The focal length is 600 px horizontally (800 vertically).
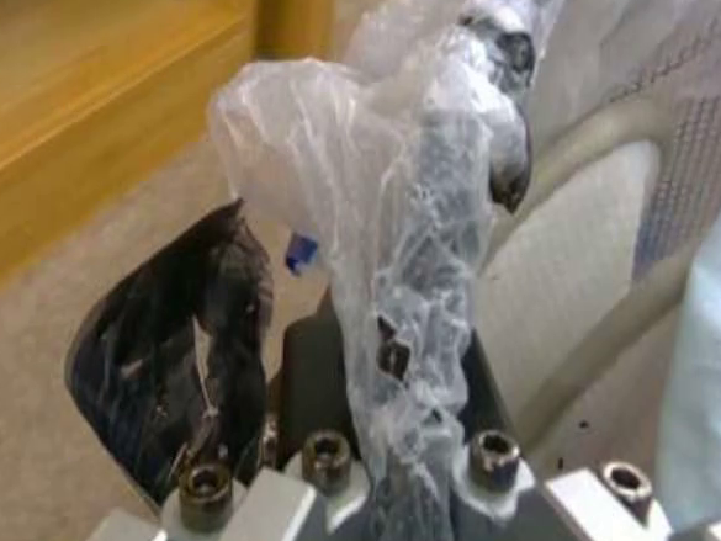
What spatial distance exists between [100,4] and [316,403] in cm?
64.5

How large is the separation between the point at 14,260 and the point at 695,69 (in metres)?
0.531

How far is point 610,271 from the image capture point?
17.4 cm

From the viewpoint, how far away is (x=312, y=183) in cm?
12.5

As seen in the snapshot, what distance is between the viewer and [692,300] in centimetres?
15.3

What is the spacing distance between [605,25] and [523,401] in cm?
8.1

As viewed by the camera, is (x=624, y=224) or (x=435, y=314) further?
(x=624, y=224)

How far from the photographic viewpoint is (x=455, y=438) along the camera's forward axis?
0.098 m

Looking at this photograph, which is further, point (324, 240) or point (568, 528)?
point (324, 240)

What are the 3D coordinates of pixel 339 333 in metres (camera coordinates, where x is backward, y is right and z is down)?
(-0.119, -0.004, 0.009)

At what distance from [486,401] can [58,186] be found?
1.722 ft

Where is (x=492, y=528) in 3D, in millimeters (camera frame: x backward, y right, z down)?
(-92, 20, 29)

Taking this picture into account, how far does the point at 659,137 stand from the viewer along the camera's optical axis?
172mm

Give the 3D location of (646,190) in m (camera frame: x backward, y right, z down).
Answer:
(-0.173, 0.078, -0.016)

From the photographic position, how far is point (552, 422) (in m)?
0.179

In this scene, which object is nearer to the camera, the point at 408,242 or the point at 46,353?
the point at 408,242

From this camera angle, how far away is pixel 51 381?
1.562 ft

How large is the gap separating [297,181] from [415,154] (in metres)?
0.034

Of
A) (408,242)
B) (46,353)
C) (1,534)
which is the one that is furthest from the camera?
(46,353)

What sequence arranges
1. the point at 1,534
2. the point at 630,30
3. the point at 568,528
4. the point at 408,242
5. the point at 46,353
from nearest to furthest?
the point at 568,528 → the point at 408,242 → the point at 630,30 → the point at 1,534 → the point at 46,353

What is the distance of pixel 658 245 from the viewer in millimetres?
175

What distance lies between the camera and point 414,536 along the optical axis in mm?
93

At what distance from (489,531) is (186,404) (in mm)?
85
